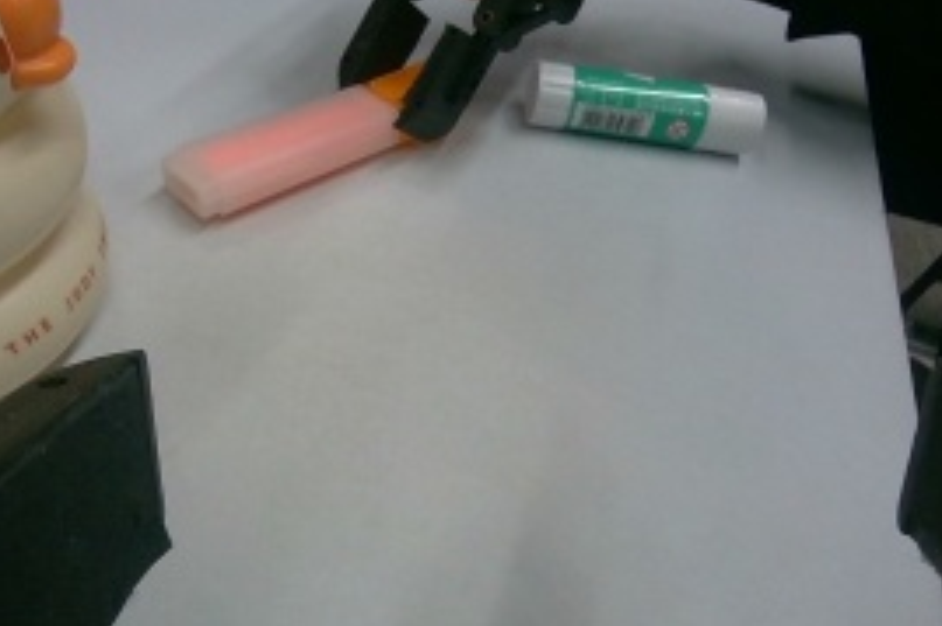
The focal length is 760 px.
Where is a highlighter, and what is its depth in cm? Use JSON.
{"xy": [243, 166], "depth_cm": 23.5}
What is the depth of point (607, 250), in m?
0.266
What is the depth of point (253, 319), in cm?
21.3
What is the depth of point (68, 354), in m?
0.193
